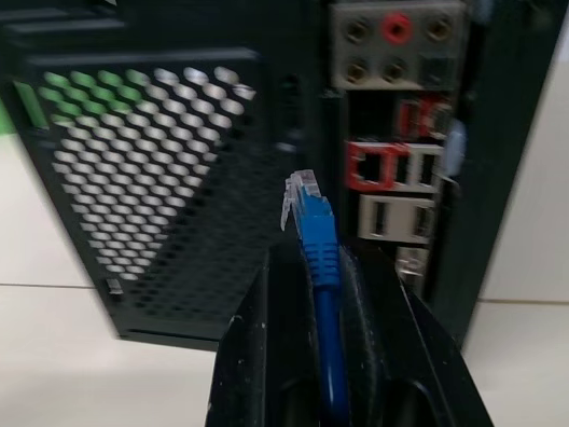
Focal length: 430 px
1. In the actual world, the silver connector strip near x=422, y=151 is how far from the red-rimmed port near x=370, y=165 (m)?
Around 0.02 meters, point to point.
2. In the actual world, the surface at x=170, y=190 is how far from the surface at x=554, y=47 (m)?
Around 0.14 meters, point to point.
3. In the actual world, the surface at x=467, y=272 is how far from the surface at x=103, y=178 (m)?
Around 0.16 meters, point to point.
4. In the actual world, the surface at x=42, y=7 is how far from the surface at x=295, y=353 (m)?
Around 0.14 meters, point to point.
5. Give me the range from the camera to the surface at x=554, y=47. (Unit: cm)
I'd say 12 centimeters.
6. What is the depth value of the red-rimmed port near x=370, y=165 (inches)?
It's roughly 6 inches from the lens.
